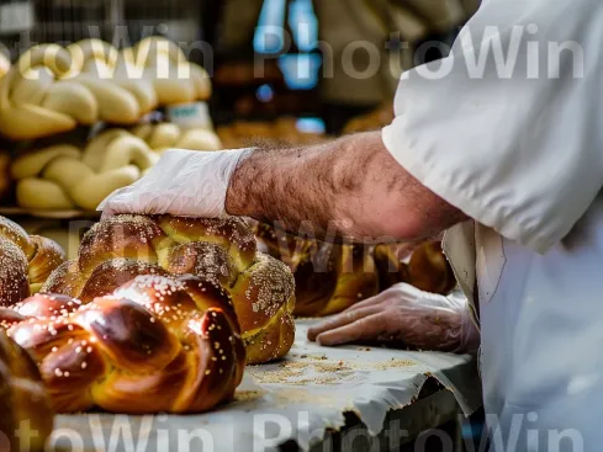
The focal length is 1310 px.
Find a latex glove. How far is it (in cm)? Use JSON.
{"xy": [403, 322], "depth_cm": 142.9}
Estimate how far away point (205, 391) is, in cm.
105.0
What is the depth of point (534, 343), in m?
1.202
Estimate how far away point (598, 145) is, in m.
1.105
